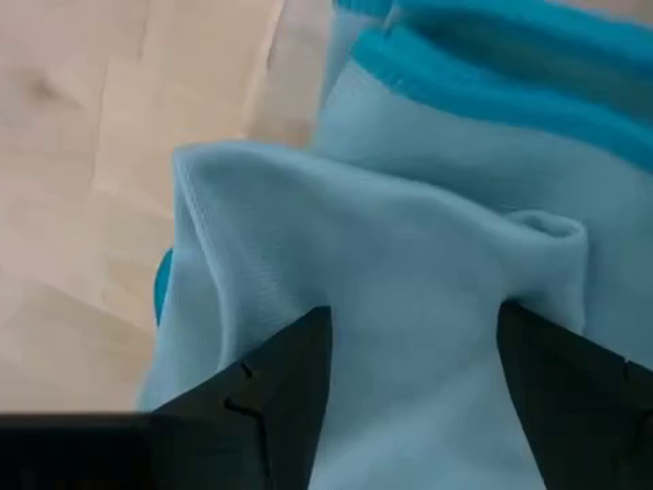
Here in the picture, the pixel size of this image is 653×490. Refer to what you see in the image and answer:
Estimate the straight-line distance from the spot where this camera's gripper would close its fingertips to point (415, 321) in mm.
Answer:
5

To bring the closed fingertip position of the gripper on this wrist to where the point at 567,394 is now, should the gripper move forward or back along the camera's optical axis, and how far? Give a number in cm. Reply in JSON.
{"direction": "back", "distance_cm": 3.7}

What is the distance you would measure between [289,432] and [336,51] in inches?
3.69

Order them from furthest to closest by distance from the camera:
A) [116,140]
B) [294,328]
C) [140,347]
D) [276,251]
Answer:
[140,347]
[116,140]
[276,251]
[294,328]

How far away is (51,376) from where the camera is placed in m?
0.181

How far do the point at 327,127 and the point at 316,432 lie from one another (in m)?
0.071

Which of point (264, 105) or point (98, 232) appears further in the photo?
point (98, 232)

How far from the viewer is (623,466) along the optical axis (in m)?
0.057

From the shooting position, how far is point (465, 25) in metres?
0.101

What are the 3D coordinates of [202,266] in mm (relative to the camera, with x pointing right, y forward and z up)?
(-32, 121, -6)

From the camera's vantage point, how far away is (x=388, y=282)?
11.1 centimetres

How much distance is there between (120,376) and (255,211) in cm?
10.3

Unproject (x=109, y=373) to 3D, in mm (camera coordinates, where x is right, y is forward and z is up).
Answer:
(-81, 174, -48)

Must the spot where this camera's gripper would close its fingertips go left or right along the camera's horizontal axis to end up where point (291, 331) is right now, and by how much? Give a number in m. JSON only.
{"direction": "left", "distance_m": 0.028}

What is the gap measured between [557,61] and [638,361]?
0.255 ft

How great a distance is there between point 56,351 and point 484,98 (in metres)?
0.175

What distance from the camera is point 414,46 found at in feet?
0.329

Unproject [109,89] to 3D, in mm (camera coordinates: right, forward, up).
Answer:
(-66, 142, 48)

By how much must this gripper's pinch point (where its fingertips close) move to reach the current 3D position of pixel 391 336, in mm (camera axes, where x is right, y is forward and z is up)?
(-5, 7, -5)

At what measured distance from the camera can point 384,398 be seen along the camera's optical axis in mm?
120

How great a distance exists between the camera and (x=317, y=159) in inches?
4.22

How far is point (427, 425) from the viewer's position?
119 mm

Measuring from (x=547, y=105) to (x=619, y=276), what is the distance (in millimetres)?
45

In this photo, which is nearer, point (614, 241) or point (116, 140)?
point (614, 241)

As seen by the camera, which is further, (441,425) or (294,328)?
(441,425)

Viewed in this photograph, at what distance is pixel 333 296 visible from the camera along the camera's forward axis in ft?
0.378

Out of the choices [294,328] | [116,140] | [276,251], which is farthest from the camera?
[116,140]
